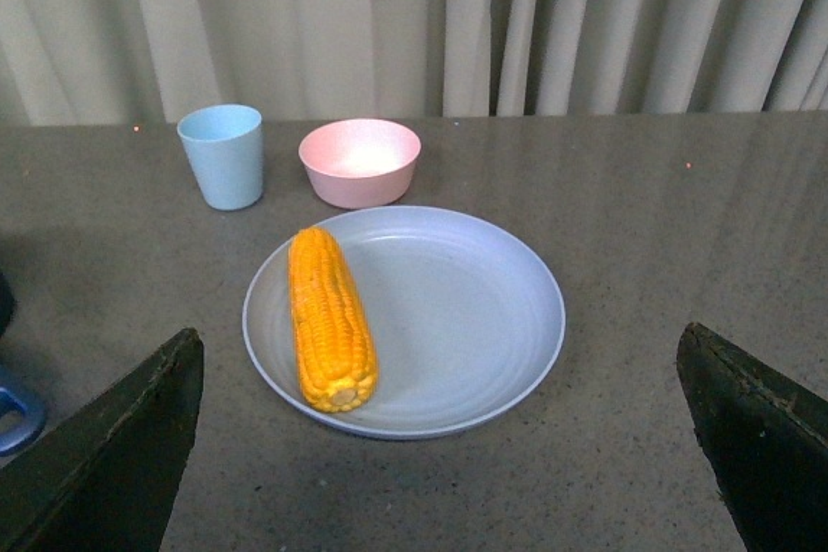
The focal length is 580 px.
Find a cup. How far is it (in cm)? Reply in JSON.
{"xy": [221, 156], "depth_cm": 50.4}
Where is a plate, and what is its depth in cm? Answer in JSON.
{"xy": [463, 309], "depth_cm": 42.3}
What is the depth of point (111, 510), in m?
0.07
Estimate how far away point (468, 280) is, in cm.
44.9
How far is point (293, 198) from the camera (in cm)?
56.1
